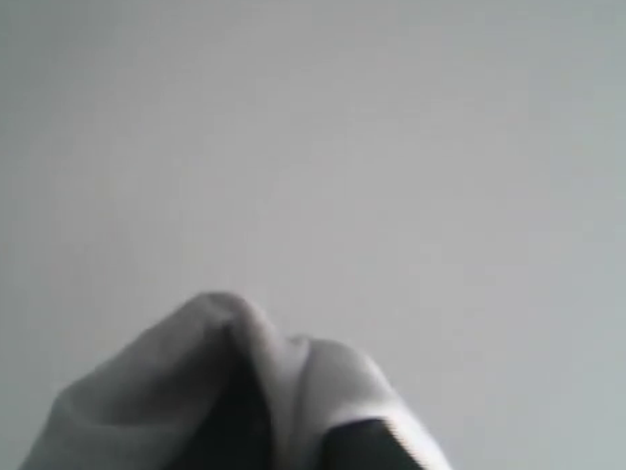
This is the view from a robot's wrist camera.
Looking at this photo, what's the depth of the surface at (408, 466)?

The surface at (408, 466) appears at a camera distance of 81 mm.

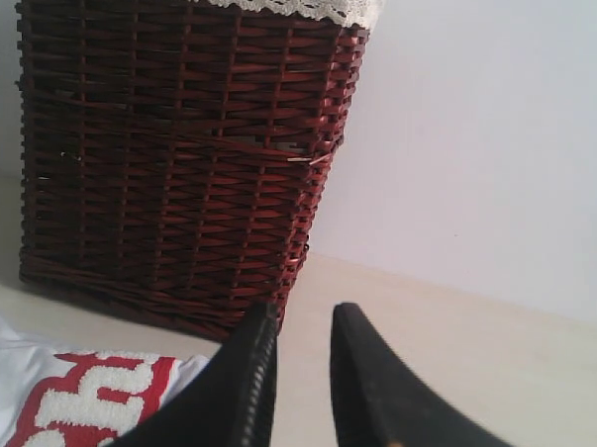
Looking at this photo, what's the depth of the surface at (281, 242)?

The surface at (281, 242) appears at a camera distance of 447 mm.

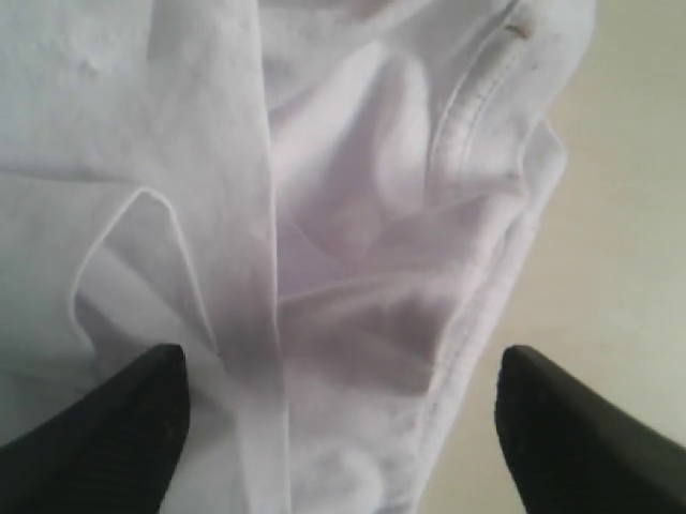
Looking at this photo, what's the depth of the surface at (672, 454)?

The surface at (672, 454) appears at a camera distance of 76 mm.

